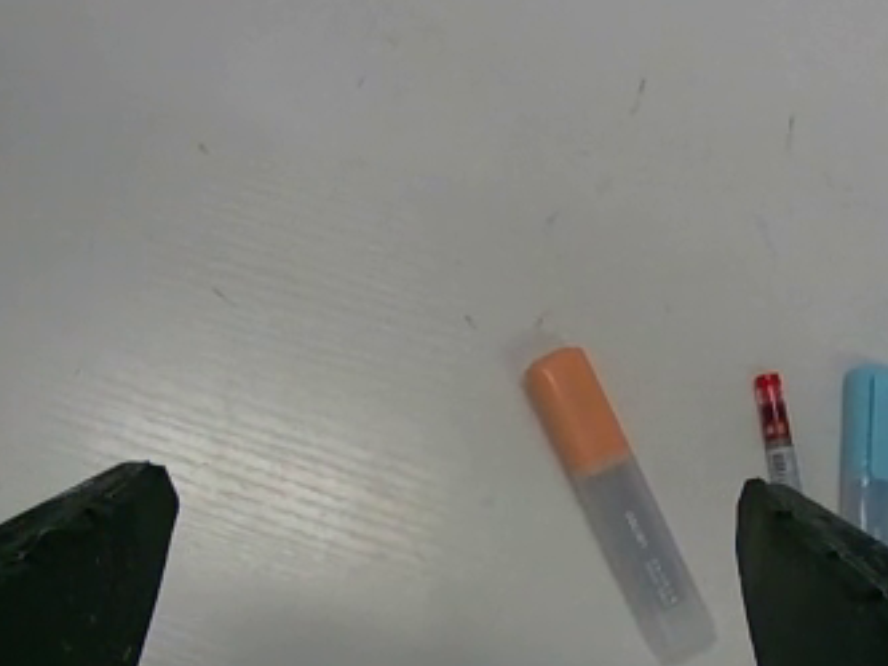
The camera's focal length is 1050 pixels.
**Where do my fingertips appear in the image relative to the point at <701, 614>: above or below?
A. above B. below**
A

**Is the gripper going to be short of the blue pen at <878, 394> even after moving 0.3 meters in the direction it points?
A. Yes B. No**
B

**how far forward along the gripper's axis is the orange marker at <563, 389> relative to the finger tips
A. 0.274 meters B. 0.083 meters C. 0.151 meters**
C

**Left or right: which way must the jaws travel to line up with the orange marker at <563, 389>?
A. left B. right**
B

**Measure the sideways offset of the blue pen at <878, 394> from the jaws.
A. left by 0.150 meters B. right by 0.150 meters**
B

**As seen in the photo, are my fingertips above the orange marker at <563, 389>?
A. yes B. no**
B

